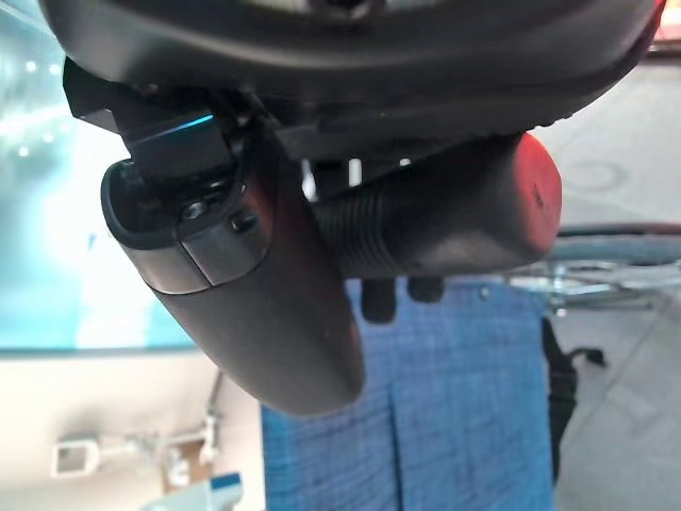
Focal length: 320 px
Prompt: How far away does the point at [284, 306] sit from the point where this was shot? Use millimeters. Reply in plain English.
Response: The range from the camera to the point at [284, 306] is 62 mm.

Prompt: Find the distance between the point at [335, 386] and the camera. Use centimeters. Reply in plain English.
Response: Looking through the camera, the point at [335, 386] is about 7.6 cm away.

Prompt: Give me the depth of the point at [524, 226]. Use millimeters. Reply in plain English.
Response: Looking through the camera, the point at [524, 226] is about 67 mm away.

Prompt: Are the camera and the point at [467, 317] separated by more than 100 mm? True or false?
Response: true

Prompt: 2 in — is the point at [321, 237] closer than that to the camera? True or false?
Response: false

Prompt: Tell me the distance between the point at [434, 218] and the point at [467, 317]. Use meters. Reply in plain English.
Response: The distance separating the point at [434, 218] and the point at [467, 317] is roughly 0.240 m.

